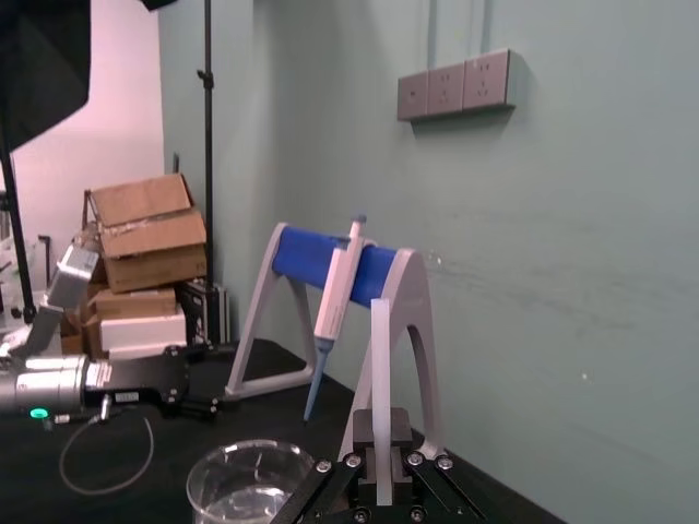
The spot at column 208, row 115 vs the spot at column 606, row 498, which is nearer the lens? The spot at column 606, row 498
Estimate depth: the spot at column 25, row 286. 1060 mm
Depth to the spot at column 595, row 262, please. 651 mm
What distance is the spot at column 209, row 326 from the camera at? 1265 mm
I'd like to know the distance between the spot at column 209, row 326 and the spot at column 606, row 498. 1034 mm
